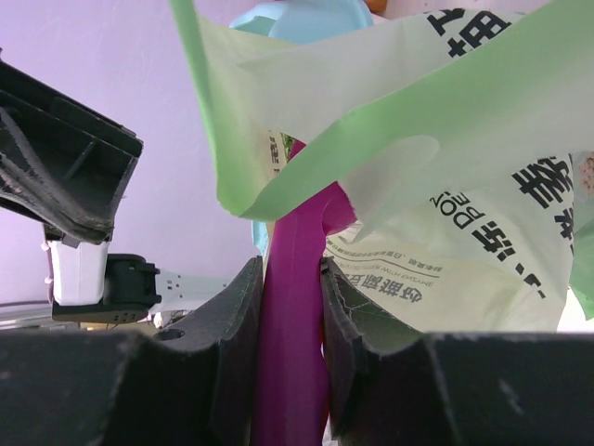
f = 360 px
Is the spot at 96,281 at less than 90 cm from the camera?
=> yes
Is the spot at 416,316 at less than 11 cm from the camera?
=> no
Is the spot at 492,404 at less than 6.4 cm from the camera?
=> yes
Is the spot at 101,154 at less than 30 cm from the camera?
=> yes
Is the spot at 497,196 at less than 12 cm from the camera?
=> no
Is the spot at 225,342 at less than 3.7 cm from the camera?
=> no
